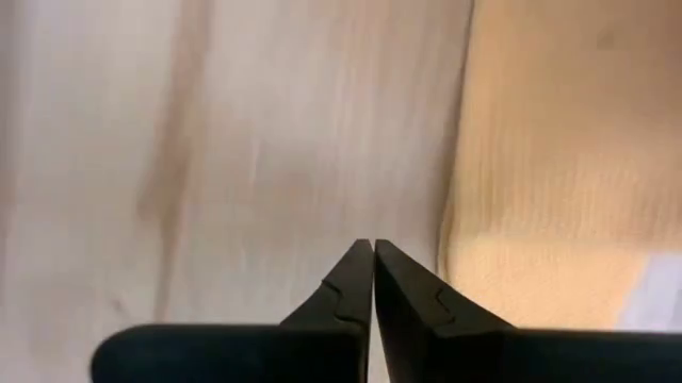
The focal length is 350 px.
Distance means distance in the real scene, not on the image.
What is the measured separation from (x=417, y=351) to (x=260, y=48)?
10.7 centimetres

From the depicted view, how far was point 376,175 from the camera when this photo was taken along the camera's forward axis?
0.144 metres

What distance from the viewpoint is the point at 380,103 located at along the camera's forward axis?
0.141 meters

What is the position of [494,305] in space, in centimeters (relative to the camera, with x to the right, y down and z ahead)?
(7.7, 5.7, 17.3)

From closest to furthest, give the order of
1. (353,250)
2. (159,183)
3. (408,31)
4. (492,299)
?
(353,250) → (159,183) → (408,31) → (492,299)

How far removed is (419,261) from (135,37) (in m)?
0.137

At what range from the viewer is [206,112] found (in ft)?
0.385

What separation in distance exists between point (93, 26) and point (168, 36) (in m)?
0.020

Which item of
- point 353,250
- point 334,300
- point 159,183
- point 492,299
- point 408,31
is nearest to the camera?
point 334,300

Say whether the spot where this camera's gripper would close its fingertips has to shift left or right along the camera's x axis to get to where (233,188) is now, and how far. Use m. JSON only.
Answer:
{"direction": "left", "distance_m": 0.050}

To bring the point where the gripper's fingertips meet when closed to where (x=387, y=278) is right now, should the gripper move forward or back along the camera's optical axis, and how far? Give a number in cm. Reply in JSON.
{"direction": "back", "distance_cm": 2.6}

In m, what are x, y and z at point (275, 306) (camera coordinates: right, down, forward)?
(-0.027, 0.045, 0.136)

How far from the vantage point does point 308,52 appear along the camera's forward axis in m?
0.127

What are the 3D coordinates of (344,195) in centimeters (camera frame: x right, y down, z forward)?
(0.1, 0.1, 14.0)

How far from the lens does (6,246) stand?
4.04 inches

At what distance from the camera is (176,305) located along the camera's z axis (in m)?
0.122

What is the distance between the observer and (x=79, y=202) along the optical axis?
10.8 centimetres

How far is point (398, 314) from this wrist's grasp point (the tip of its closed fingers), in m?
0.034

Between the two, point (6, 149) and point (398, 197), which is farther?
point (398, 197)

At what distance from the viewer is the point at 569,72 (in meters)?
0.170

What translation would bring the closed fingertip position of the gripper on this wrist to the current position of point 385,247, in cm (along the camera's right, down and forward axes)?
(0.1, -0.3, -1.1)

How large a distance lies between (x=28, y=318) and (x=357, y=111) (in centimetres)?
13.0

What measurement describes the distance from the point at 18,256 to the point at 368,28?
140 mm

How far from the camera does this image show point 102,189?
0.109 meters

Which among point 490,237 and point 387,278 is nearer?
point 387,278

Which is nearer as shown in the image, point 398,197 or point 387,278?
point 387,278
